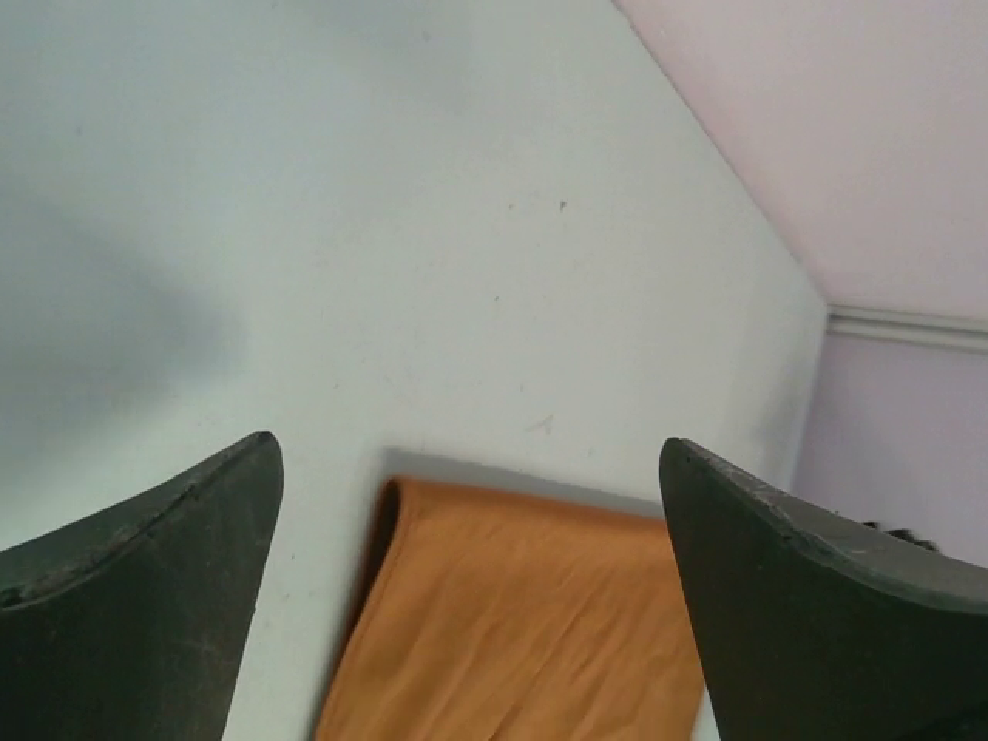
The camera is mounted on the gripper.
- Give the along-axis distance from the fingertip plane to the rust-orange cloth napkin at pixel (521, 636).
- About 1.6 centimetres.
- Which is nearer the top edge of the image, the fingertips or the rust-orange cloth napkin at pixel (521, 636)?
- The fingertips.
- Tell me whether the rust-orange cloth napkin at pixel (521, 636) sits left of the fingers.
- Nope.
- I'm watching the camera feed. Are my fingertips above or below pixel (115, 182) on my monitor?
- Below.
